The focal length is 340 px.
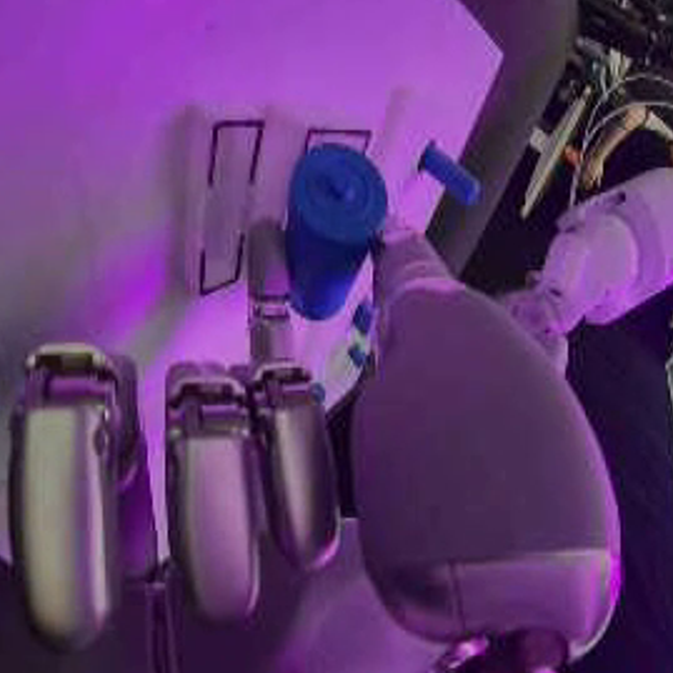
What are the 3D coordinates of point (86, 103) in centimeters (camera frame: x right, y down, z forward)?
(-6.3, -4.7, 6.4)

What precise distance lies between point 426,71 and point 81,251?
18.7cm

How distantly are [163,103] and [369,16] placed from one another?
0.295 ft

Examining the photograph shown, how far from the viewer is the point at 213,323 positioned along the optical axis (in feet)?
0.508

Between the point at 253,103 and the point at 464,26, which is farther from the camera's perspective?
the point at 464,26

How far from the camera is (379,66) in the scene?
14.0cm

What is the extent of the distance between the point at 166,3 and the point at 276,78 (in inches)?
1.85

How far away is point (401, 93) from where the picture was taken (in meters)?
0.166

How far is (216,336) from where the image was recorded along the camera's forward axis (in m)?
0.161

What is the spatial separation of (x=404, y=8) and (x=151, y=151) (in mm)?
123

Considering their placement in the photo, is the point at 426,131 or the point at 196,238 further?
the point at 426,131

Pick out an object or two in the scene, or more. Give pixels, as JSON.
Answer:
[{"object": "blue cylinder", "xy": [336, 226]}]

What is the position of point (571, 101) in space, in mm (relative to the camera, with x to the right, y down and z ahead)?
(1093, -870, 1200)

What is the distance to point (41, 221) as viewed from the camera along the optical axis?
69 mm

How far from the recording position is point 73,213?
77 mm

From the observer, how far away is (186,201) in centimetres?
10.7

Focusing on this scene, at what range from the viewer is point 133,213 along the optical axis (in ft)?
0.306
